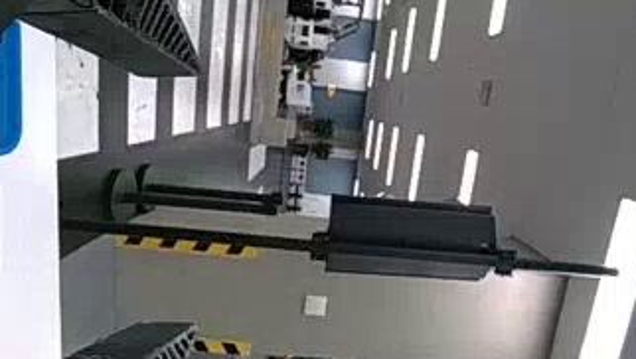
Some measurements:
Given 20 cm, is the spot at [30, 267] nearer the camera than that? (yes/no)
no
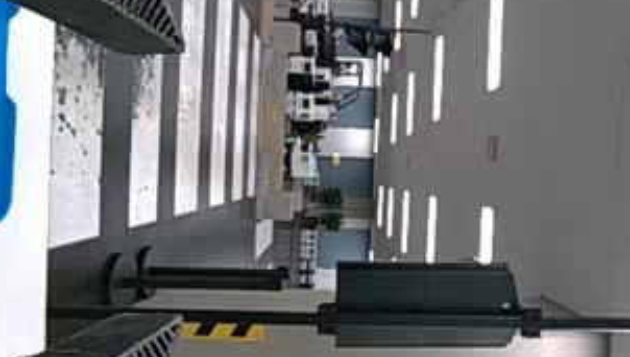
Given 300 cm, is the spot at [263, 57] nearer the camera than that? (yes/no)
no
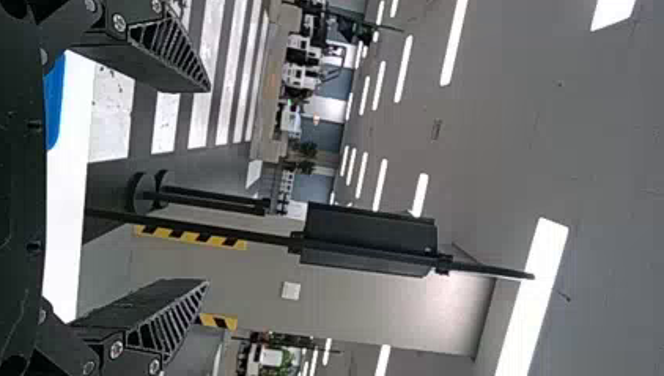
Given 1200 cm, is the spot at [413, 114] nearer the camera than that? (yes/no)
yes
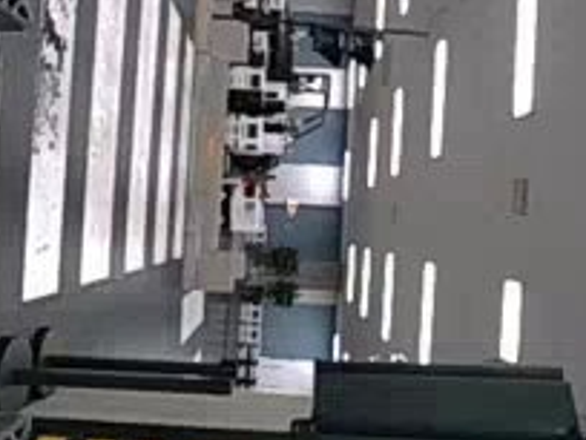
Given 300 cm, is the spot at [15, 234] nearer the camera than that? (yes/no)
yes
